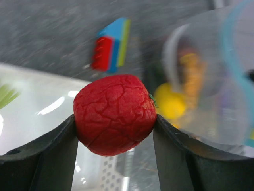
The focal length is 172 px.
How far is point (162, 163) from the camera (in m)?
0.113
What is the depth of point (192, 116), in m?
0.305
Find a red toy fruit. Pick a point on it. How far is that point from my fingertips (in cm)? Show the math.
Where the fingertips would meet: pixel (116, 117), depth ~ 14.9 cm
Red toy fruit: pixel (114, 114), depth ~ 11.2 cm
Forward = object depth - fingertip depth = 11.2 - 14.9 = -3.7 cm
Right of the fingertips ~ -0.1 cm
Down from the fingertips ~ -0.7 cm
Total distance = sqrt(forward**2 + right**2 + down**2) = sqrt((-3.7)**2 + (-0.1)**2 + (-0.7)**2) = 3.8 cm
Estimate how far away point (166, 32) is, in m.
0.449
